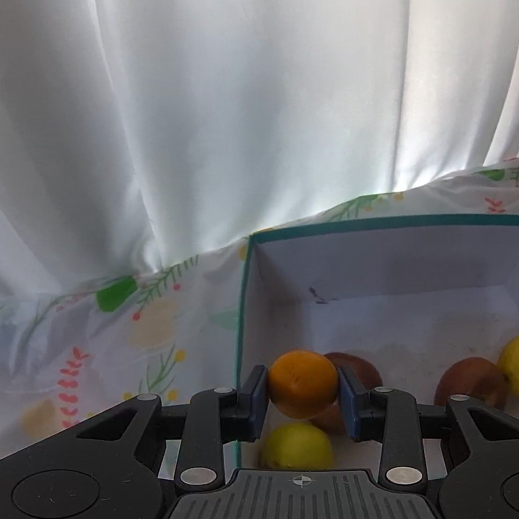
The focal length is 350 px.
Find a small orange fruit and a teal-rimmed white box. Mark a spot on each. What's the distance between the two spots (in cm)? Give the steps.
Small orange fruit: at (303, 379), depth ≈ 12.9 cm
Teal-rimmed white box: at (415, 295), depth ≈ 36.7 cm
Gap in the image plane ≈ 12.7 cm
Depth gap = 36.7 − 12.9 = 23.8 cm
Total distance = √(gap in the image plane² + depth gap²) = √(12.7² + 23.8²) = 27.0 cm
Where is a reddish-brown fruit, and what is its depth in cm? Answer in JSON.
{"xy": [474, 377], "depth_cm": 24.8}
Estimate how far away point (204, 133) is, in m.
0.309
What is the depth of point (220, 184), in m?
0.367
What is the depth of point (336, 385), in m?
0.133
